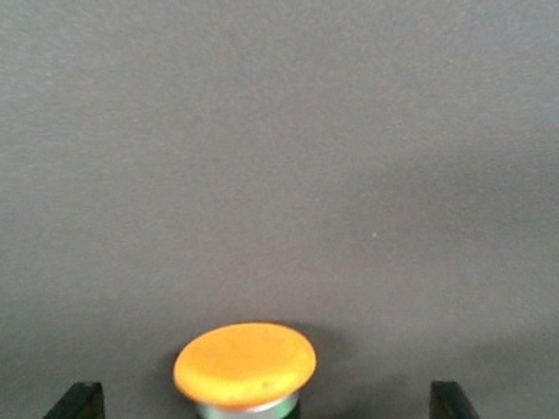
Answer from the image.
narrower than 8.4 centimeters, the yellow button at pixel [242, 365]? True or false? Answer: True
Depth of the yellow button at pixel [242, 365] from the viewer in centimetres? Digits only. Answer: 15.8
